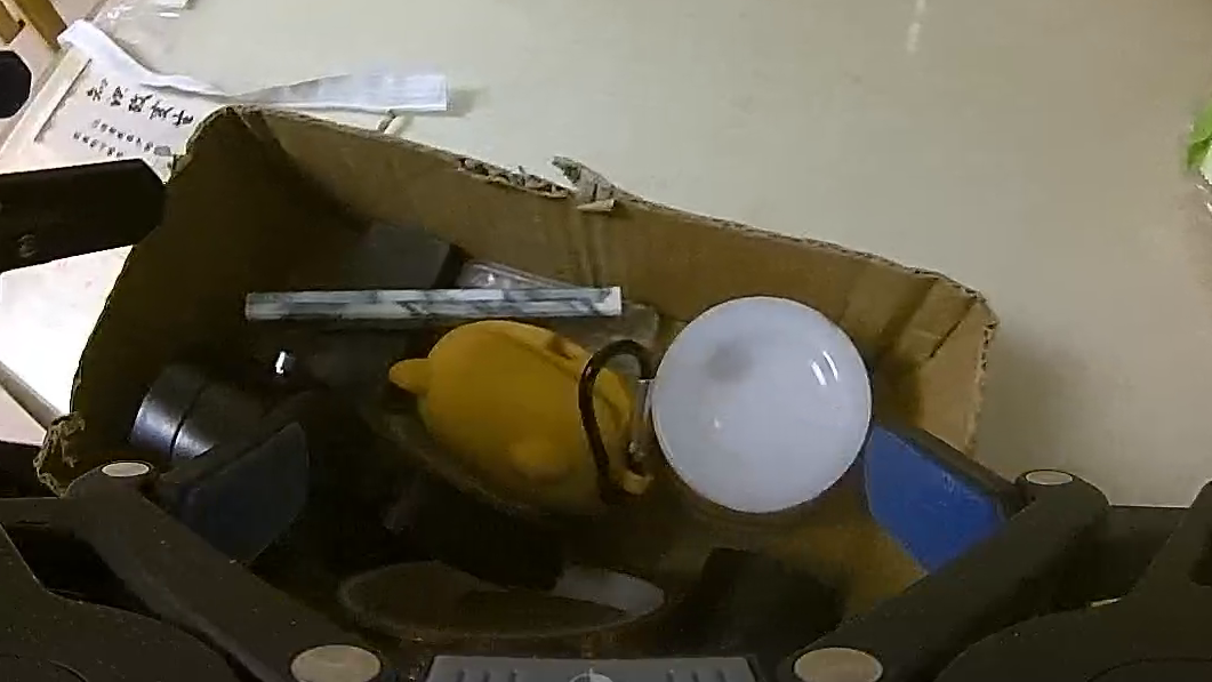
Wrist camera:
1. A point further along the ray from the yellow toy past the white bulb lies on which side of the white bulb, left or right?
right
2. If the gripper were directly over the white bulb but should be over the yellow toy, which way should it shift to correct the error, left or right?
left
